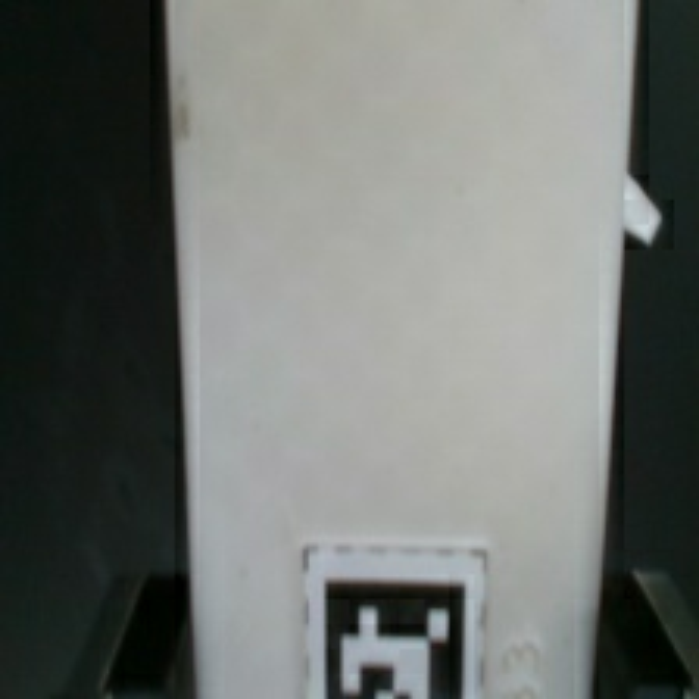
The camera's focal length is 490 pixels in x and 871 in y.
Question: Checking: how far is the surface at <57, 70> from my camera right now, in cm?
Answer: 22.8 cm.

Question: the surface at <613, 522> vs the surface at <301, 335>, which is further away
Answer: The surface at <613, 522>.

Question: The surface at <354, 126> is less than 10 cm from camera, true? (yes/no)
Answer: Yes.

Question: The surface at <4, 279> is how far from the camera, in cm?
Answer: 24.5 cm.

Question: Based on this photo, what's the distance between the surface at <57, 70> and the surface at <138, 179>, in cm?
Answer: 4.4 cm.

